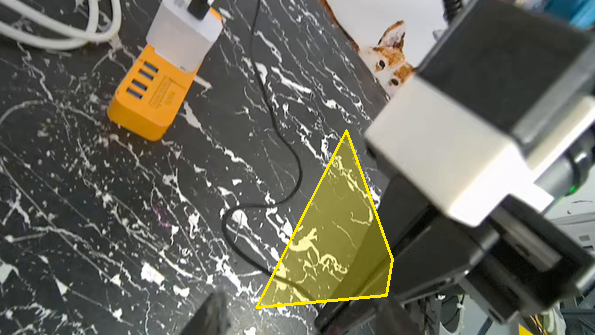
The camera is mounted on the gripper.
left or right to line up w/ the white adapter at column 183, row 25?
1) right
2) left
2
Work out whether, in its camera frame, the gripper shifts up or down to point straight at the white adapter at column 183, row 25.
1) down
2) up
2
